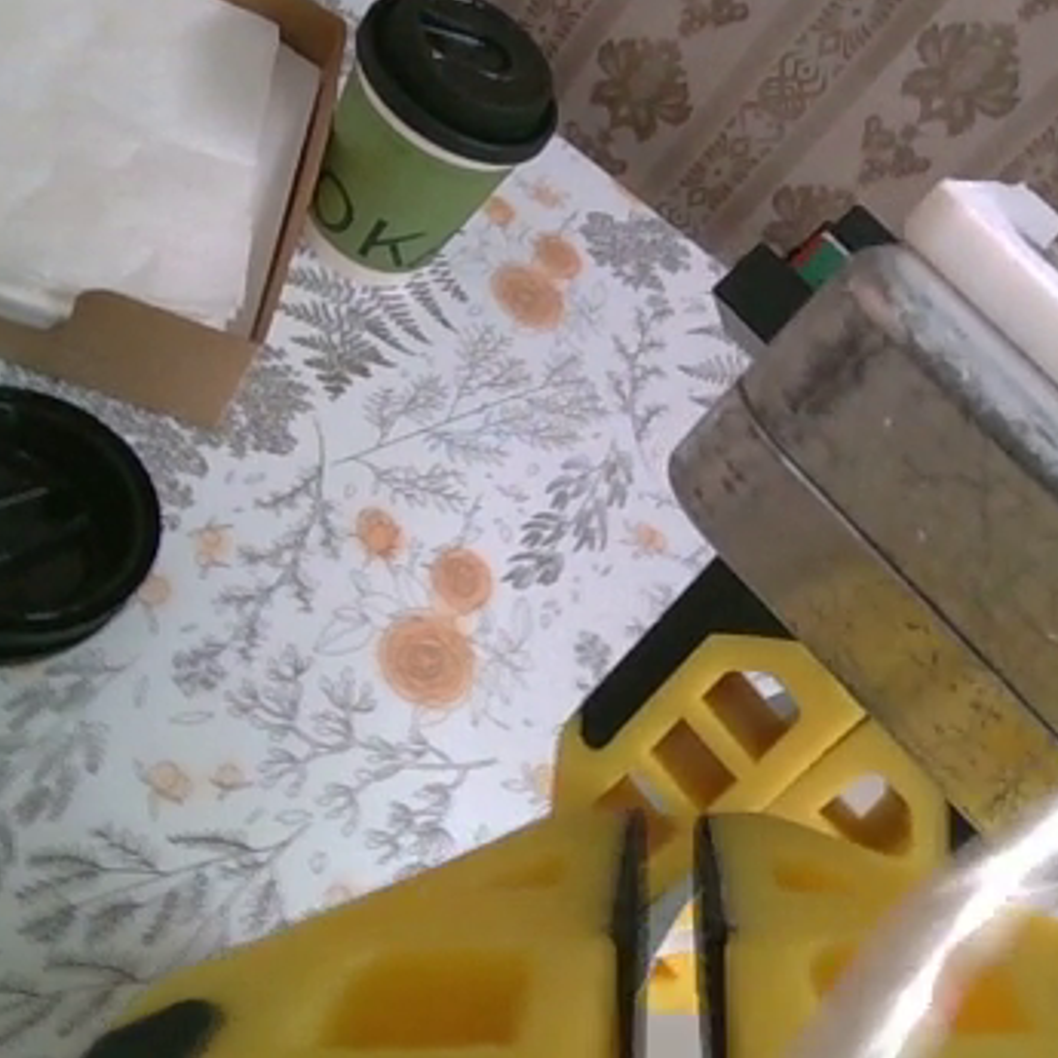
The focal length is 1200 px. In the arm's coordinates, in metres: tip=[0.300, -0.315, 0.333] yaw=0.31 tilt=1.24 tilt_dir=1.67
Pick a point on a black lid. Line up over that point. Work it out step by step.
Black lid: pixel (19, 510)
Spot straight below the gripper: below the picture
Error right in the picture ~ -0.068 m
Error up in the picture ~ 0.200 m
Picture right, in the arm's axes = (cos(yaw), sin(yaw)) = (cos(0.31), sin(0.31)) = (0.952, 0.305)
Picture up, in the arm's axes = (-sin(yaw), cos(yaw)) = (-0.305, 0.952)
Move = error right * picture right + error up * picture up = -0.068 * (0.952, 0.305) + 0.200 * (-0.305, 0.952) = (-0.126, 0.170) m
Goal = tip + move = (0.300, -0.315) + (-0.126, 0.170) = (0.174, -0.145) m
Length of the move = sqrt((-0.126)**2 + 0.170**2) = 0.212 m
Already lined up (within 0.02 m)? 0.212 >= 0.02, so no
